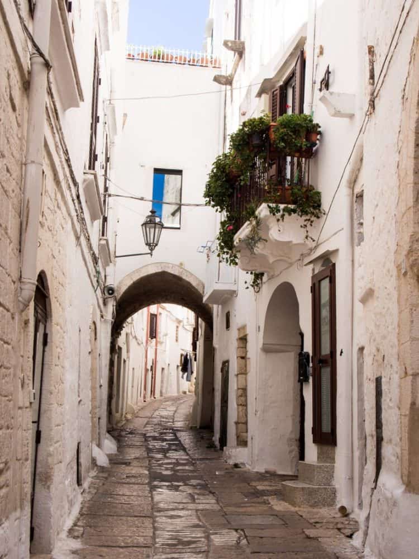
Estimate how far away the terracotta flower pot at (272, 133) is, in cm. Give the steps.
Edges: (273, 122), (270, 141)
Physical span ≈ 24.6 cm
Apparent span = √((273 - 270)² + (141 - 122)²) = 19 px
Focal length ≈ 720 px
Distance from the camera = focal length × physical span / apparent span = 720 × 24.6 / 19 = 932.2 cm
